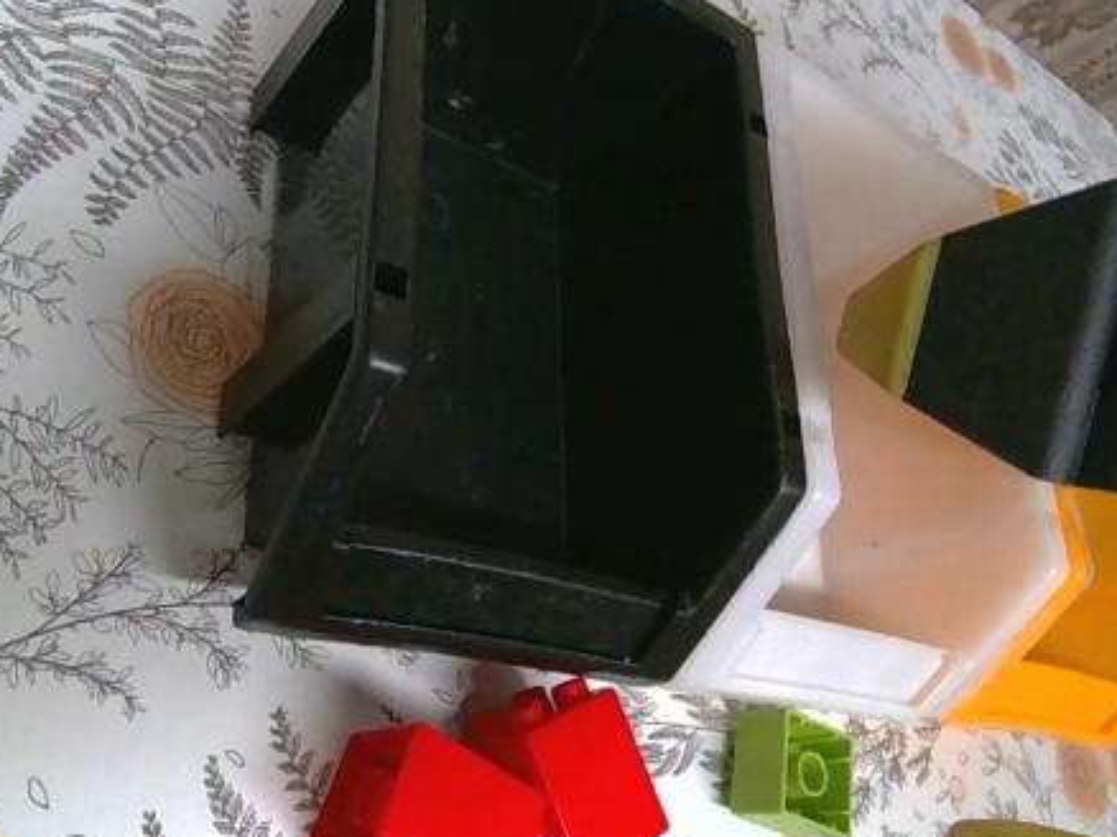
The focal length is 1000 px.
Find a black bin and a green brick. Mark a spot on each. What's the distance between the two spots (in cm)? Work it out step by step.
Black bin: pixel (516, 399), depth ≈ 29.6 cm
Green brick: pixel (794, 761), depth ≈ 29.4 cm
Gap in the image plane ≈ 13.6 cm
Depth gap = 29.6 - 29.4 = 0.2 cm
Total distance = √(gap in the image plane² + depth gap²) = √(13.6² + 0.2²) = 13.6 cm
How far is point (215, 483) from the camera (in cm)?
24.0
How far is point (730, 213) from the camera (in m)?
0.262
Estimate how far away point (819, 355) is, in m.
0.252
